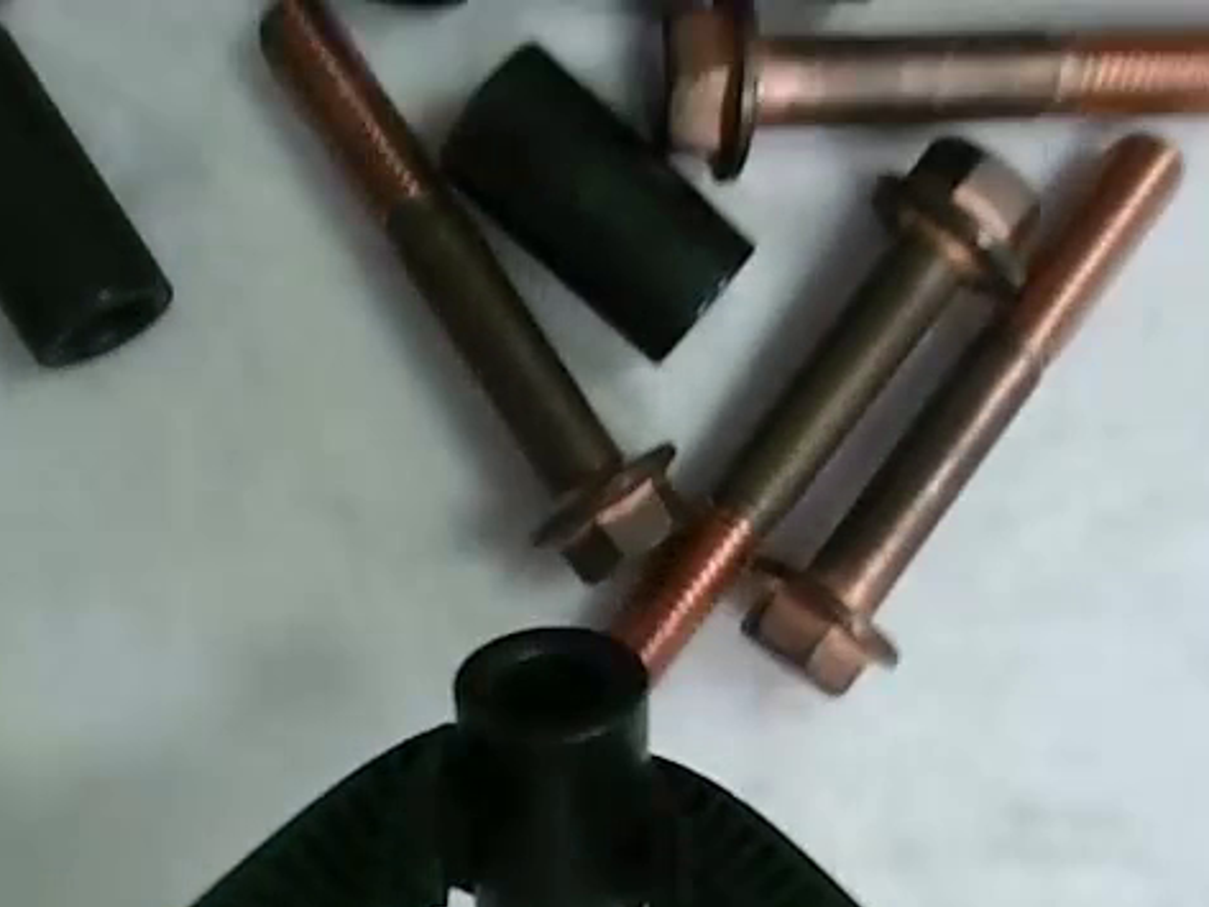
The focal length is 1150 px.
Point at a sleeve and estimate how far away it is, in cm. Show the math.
Location: (555, 880)
Edge pixels: (482, 817), (651, 811)
Apparent size = √((651 − 482)² + (817 − 811)²) = 169 px
True size ≈ 1.8 cm
Distance = focal length × true size ÷ apparent size = 1150 × 1.8 ÷ 169 = 12.2 cm
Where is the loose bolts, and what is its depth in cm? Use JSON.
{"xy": [484, 292], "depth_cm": 13.6}
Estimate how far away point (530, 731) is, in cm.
11.1
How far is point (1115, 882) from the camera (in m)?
0.152
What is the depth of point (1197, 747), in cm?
15.0
